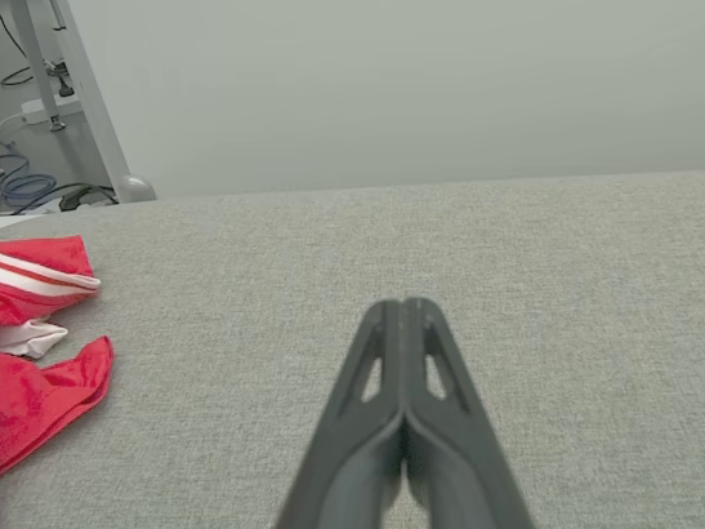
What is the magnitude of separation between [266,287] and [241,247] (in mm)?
54

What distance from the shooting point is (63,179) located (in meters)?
1.374

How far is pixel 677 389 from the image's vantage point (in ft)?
0.888

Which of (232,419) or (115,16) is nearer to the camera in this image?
(232,419)

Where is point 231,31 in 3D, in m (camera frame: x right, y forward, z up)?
(-0.123, 0.650, 0.238)

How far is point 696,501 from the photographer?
0.229 meters

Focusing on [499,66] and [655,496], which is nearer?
[655,496]

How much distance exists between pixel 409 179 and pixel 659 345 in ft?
1.508

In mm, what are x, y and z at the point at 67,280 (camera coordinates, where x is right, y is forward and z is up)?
(-156, 349, -9)

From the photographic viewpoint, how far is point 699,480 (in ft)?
0.771

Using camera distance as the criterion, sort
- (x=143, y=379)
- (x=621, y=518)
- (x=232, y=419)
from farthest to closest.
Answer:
(x=143, y=379), (x=232, y=419), (x=621, y=518)

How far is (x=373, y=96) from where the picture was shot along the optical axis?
0.668 m

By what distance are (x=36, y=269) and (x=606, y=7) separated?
0.528 metres

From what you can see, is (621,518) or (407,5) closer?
(621,518)

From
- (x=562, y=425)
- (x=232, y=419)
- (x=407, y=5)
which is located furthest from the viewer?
(x=407, y=5)

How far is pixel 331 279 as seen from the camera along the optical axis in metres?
0.365

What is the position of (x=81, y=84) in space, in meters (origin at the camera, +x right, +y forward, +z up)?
(-0.301, 0.711, 0.201)

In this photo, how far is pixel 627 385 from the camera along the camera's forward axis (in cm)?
27.6

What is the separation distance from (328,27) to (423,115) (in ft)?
0.436

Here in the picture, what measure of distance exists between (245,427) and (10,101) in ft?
6.101

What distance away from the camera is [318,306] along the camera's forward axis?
346 mm

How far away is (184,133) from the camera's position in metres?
0.732

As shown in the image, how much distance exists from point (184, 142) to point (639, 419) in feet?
2.008
